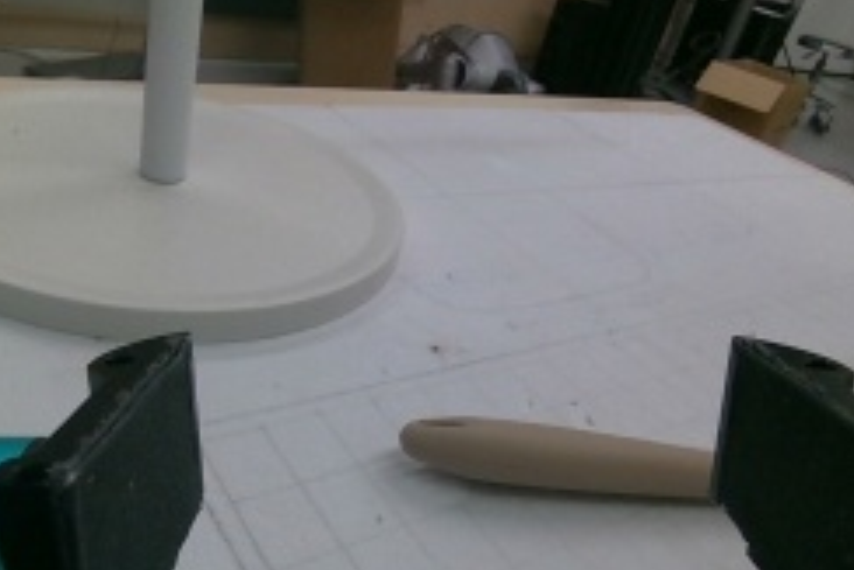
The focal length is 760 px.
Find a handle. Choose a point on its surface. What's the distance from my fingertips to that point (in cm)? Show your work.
Where the fingertips would meet: at (450, 396), depth ≈ 11.4 cm
Handle: at (505, 452), depth ≈ 21.8 cm
Ahead = object depth − fingertip depth = 21.8 − 11.4 = 10.4 cm
Right of the fingertips ≈ 2.5 cm
Down from the fingertips ≈ 2.3 cm
Straight-line distance = √(ahead² + right² + down²) = √(10.4² + 2.5² + 2.3²) = 10.9 cm
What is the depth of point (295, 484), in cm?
21.0
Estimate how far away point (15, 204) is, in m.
0.279
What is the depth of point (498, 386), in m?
0.269
